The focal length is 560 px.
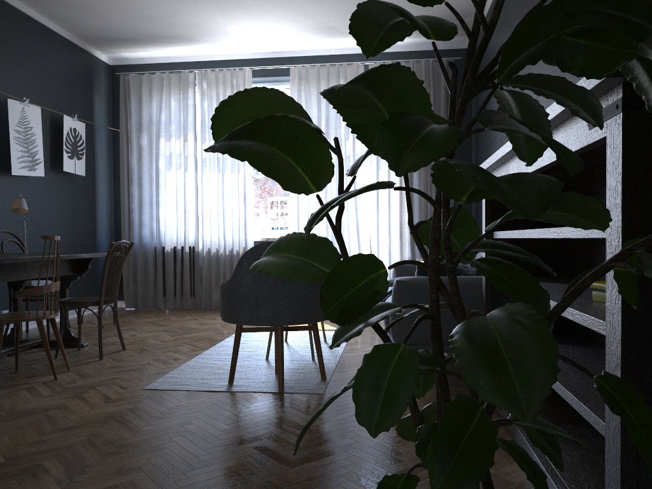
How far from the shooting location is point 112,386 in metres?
3.16

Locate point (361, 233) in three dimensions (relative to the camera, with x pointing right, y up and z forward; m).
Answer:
(0.40, 0.22, 6.30)

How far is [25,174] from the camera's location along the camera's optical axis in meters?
5.12

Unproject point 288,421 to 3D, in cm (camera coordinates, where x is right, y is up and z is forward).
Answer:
(-17, -75, 253)

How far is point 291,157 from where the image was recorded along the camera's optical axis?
85cm

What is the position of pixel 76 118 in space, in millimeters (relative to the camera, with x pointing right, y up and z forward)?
(-2613, 1413, 5917)

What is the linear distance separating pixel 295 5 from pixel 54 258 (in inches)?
130

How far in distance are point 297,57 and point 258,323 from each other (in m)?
4.45

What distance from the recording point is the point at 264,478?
6.33 feet

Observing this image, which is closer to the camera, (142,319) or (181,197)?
(142,319)

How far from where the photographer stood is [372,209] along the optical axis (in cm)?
633

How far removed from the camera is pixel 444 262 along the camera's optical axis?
3.45 m

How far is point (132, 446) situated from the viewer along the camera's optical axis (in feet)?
7.36

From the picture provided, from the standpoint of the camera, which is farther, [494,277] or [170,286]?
[170,286]

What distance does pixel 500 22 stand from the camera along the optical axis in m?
4.69

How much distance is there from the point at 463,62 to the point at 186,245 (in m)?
3.79

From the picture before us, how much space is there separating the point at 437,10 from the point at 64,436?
191 inches

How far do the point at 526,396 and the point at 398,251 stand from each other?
5.77 m

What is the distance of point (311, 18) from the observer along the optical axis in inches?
220

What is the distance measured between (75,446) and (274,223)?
4782 mm

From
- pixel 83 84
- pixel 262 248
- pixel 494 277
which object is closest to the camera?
pixel 494 277

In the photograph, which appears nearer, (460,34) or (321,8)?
(321,8)

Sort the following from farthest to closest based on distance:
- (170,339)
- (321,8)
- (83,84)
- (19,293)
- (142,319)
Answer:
(83,84)
(142,319)
(321,8)
(170,339)
(19,293)
